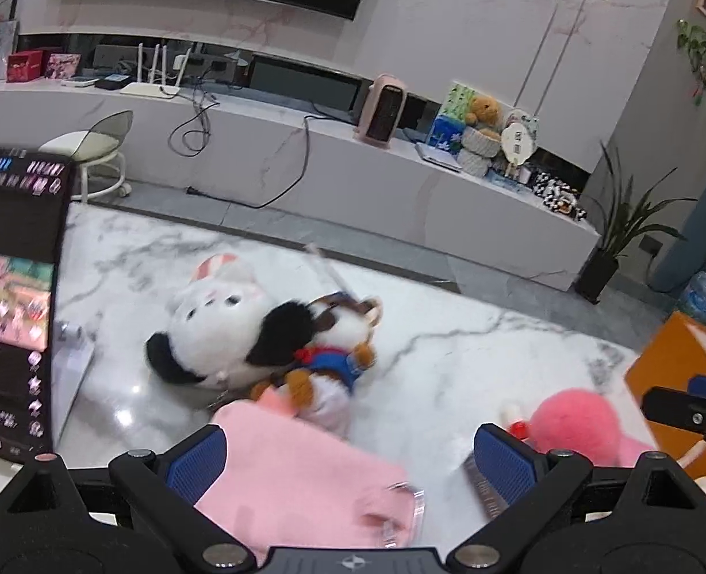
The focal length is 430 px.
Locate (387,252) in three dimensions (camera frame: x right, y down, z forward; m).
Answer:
(0.115, -0.117, 1.456)

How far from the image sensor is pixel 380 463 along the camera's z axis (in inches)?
8.62

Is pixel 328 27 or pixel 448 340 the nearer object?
pixel 448 340

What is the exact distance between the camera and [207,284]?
0.885 feet

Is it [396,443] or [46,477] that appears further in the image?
[396,443]

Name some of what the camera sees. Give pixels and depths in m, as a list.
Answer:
- pink cloth (304, 479): 0.199 m

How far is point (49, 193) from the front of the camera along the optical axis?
0.516ft

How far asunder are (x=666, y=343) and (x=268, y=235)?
1.115m

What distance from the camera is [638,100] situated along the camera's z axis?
1.492m

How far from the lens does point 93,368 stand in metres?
0.262

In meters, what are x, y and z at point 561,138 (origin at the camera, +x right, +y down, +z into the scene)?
(0.879, -0.649, 1.608)

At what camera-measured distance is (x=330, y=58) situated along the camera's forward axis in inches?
55.82

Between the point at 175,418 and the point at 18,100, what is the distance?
5.256ft

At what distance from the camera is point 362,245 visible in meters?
1.445

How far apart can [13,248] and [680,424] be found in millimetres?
337

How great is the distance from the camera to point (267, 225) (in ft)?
4.452

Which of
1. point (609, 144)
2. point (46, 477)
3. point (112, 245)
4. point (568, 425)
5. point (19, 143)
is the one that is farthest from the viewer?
point (609, 144)

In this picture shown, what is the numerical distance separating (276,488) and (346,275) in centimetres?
29.3
